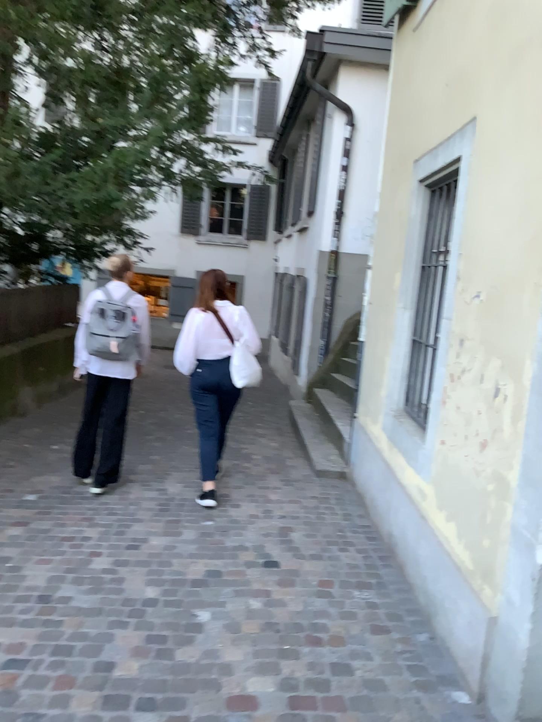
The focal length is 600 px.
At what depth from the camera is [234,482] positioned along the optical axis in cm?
466

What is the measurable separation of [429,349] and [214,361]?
5.22 feet

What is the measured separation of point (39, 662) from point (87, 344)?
2.28 m

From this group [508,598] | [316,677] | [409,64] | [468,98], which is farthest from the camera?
[409,64]

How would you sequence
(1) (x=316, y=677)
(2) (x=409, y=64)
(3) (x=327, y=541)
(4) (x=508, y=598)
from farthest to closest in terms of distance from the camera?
(2) (x=409, y=64), (3) (x=327, y=541), (1) (x=316, y=677), (4) (x=508, y=598)

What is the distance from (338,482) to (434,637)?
2.23 meters

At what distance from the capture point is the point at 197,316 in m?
4.22

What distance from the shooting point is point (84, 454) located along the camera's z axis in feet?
14.3

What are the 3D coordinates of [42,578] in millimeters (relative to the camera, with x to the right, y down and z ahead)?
(-1136, 1124, 2998)

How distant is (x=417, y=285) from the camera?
358 cm

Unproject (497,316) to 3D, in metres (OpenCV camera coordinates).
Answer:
(0.86, -0.14, 2.27)

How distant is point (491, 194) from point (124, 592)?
2425 mm

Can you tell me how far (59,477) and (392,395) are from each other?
8.45 feet

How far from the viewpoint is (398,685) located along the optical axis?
7.48ft

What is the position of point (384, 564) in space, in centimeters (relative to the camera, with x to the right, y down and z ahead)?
(62, 116, 329)

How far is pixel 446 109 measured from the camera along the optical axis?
305 cm

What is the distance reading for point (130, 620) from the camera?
2.64 meters

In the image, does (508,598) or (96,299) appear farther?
(96,299)

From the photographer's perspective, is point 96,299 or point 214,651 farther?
point 96,299

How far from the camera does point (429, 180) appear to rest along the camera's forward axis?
331 cm

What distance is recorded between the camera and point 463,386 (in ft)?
8.27

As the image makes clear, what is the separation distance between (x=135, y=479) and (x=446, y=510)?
8.67ft

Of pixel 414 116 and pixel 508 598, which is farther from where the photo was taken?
pixel 414 116
